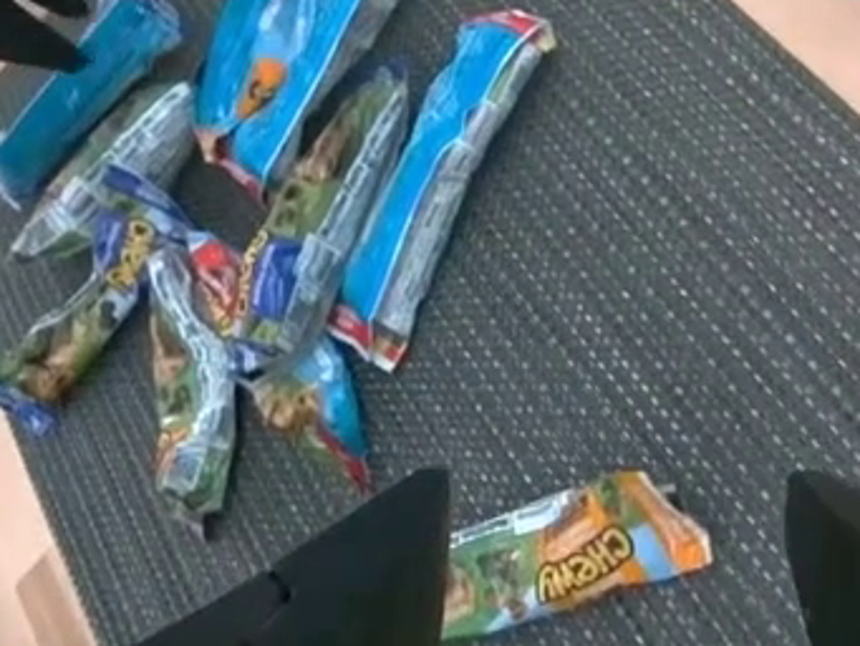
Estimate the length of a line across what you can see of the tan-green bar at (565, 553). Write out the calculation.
Physical size ~ 3.5 cm
Opposite edges: (548, 496), (581, 604)
Size in the image = sqrt((581 - 548)**2 + (604 - 496)**2) = 113 px
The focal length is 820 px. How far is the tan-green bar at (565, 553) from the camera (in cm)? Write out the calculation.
Distance = focal length * physical size / size in the image = 820 * 3.5 / 113 = 25.4 cm
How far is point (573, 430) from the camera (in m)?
0.276
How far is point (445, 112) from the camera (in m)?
0.295
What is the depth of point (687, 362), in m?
0.265
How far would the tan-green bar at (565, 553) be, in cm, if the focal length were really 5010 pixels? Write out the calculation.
Distance = focal length * physical size / size in the image = 5010 * 3.5 / 113 = 155.2 cm
